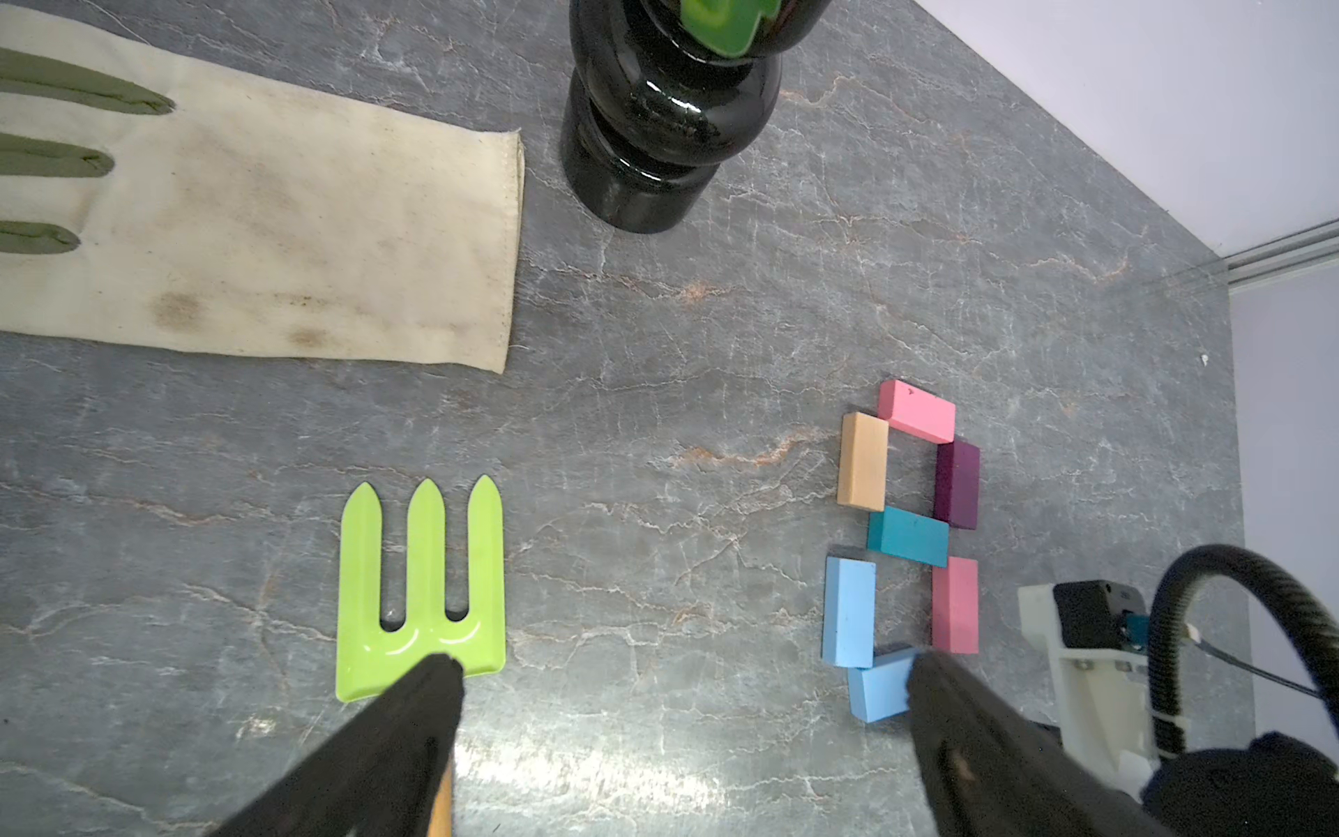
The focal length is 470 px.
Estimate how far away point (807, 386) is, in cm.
32.8
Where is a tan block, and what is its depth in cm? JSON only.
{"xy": [862, 472], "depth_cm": 31.7}
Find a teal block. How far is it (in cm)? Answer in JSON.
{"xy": [909, 536], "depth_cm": 32.4}
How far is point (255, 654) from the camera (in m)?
0.200
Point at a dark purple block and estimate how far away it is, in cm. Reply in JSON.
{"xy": [959, 457], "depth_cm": 35.3}
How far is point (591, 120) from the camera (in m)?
0.242
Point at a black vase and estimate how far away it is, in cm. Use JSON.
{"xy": [667, 106], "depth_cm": 20.7}
